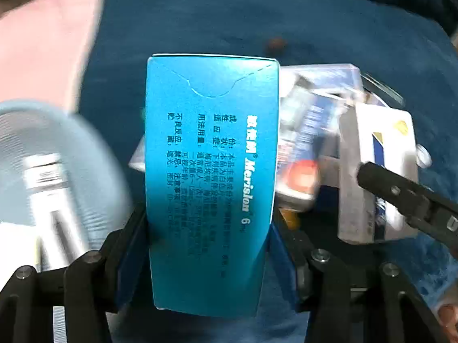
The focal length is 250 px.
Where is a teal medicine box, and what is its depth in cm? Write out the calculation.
Location: (211, 168)
Endpoints: (145, 182), (274, 189)
Size in pixels = sqrt((274 - 145)^2 + (189 - 182)^2) = 129 px
Physical size: about 5.7 cm
Depth = focal length * physical size / size in pixels = 250 * 5.7 / 129 = 11.0 cm
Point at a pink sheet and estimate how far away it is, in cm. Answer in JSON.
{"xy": [9, 47], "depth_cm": 30.3}
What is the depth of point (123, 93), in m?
0.292
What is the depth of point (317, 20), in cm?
38.4
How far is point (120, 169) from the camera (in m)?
0.254
